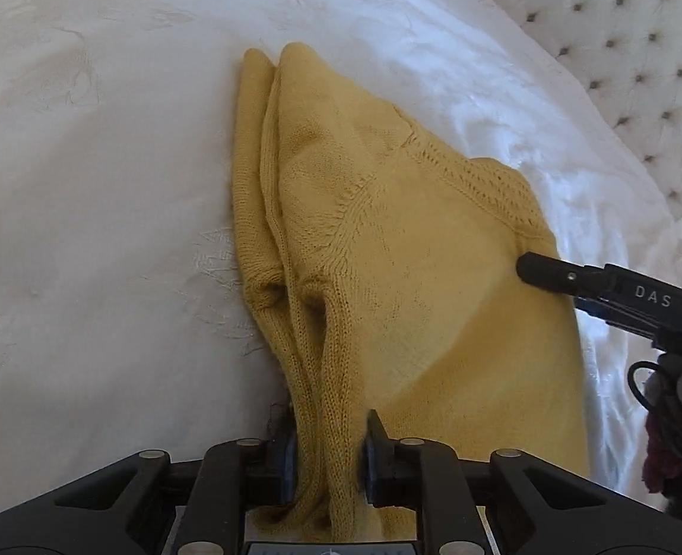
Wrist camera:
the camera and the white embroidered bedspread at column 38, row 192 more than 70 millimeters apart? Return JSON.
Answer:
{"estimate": true}
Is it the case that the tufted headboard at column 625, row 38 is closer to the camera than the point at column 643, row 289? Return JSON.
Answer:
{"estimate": false}
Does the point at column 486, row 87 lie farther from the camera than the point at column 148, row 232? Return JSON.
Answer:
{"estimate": true}
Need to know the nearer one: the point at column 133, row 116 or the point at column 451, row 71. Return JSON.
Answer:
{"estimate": "point at column 133, row 116"}
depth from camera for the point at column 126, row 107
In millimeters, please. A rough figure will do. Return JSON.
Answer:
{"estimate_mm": 178}
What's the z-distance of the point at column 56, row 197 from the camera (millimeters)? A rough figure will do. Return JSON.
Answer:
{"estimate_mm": 139}
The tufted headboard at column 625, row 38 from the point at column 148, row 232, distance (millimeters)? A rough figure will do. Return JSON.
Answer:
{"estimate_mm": 1594}
